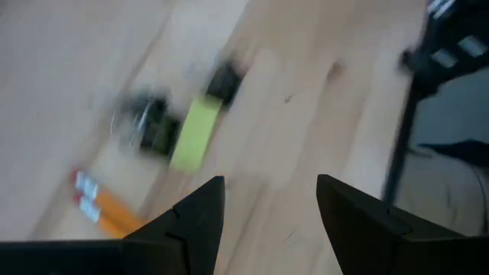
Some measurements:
Relative to where the hand is now, is the orange pencil at <109, 203> left or right?

Left

State the up/down offset of the orange pencil at <109, 203> from the gripper's pointing line in the end effector's frame.

Down: 3.3 cm

How far does the camera sit from the orange pencil at <109, 203>?

~15.1 cm

